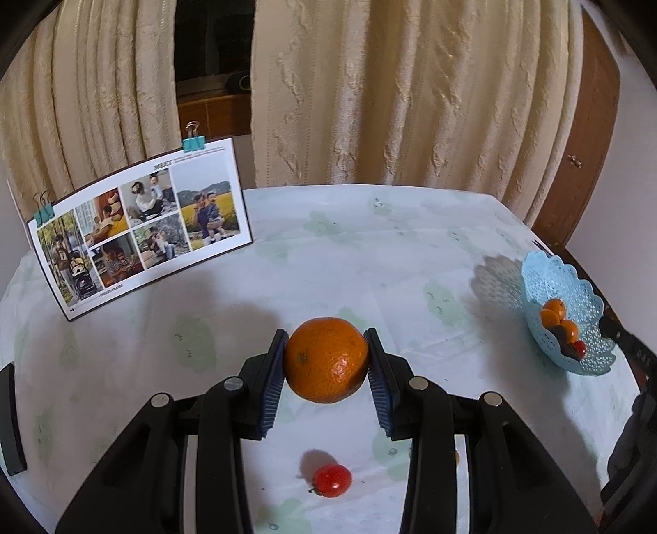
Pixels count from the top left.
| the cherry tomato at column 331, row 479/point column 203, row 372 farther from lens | point column 203, row 372 |
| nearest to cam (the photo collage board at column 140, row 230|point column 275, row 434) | point column 275, row 434 |
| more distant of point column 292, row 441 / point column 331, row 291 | point column 331, row 291 |
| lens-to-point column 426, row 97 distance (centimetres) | 52.2 |
